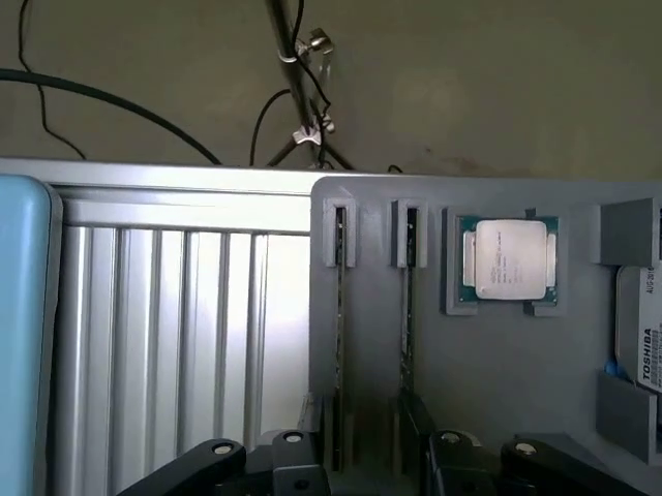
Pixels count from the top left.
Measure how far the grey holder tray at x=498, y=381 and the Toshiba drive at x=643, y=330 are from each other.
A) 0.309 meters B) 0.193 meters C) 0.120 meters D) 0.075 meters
D
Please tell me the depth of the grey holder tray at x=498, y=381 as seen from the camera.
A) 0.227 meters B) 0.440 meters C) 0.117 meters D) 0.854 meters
A
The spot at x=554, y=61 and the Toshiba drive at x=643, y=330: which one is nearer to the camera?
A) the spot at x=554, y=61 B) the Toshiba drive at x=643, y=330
B
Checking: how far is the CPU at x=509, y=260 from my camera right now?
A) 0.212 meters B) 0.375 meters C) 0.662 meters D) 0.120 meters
A
